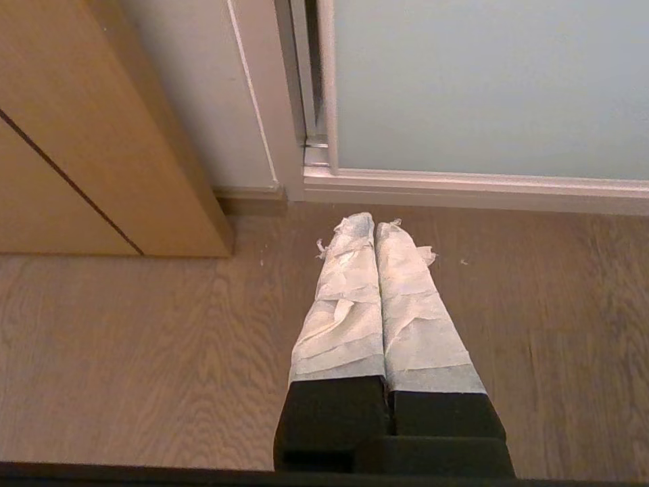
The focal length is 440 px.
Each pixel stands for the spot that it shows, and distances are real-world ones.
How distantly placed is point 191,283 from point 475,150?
53.9 centimetres

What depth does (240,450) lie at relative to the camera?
2.189ft

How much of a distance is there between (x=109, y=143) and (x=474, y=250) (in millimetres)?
610

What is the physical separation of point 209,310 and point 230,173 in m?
0.238

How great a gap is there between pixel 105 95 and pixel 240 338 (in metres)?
0.441

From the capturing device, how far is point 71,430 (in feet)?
2.267

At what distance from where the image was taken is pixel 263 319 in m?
0.755

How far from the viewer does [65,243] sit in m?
0.749

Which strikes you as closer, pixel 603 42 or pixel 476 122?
pixel 603 42

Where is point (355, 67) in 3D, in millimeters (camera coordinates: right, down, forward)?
(40, -230, 580)

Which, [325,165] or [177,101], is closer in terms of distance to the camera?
[177,101]

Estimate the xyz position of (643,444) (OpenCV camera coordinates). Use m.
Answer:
(0.483, 0.304, 0.651)

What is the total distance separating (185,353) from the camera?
2.408 feet

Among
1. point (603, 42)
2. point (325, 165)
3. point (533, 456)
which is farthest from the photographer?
point (325, 165)

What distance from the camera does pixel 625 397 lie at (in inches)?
26.78

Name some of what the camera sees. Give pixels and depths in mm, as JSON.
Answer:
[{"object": "door", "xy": [537, 81], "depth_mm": 580}]

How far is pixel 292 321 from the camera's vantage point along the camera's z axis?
2.455 ft

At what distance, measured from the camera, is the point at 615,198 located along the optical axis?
0.786 meters
